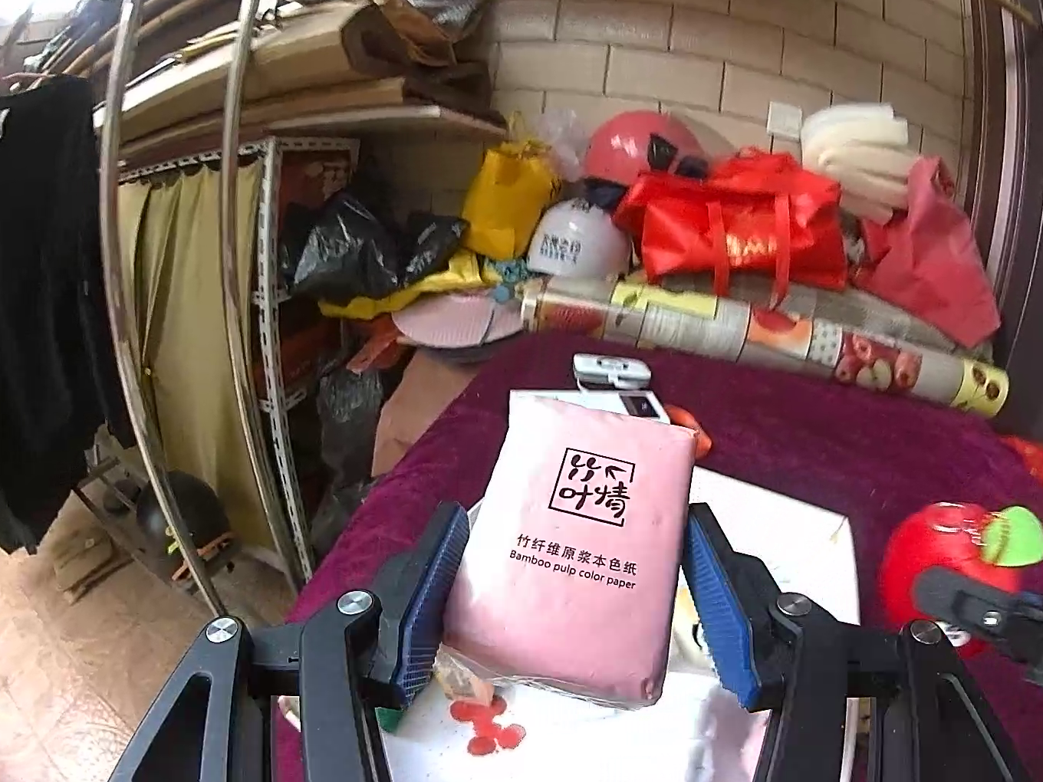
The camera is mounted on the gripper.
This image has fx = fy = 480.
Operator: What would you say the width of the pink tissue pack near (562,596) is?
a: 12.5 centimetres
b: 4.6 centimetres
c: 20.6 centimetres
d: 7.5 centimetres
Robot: b: 4.6 centimetres
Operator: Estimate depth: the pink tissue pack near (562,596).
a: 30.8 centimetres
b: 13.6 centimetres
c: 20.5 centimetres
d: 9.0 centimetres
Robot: d: 9.0 centimetres
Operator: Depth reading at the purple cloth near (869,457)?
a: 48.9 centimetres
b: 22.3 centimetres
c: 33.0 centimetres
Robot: a: 48.9 centimetres
